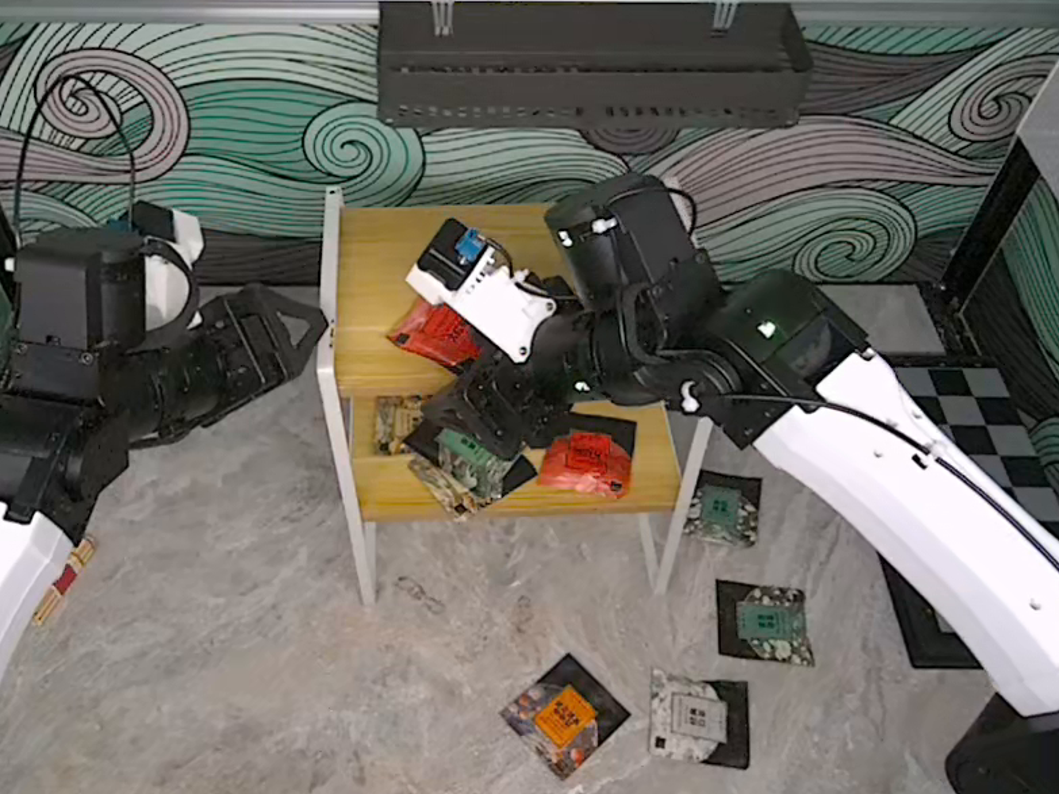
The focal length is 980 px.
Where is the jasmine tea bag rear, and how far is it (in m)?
(754, 620), 0.947 m
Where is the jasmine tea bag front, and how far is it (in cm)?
(724, 507), 102.2 cm
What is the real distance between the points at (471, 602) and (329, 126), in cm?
55.0
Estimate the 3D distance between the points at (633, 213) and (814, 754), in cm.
59.9
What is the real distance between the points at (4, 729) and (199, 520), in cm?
26.1
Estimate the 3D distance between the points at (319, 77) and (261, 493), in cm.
45.4
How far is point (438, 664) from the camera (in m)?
0.927
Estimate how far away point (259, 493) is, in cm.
105.1
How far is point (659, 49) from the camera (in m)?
0.970
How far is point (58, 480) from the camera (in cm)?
47.5
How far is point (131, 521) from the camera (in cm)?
102.2
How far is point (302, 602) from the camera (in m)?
0.964
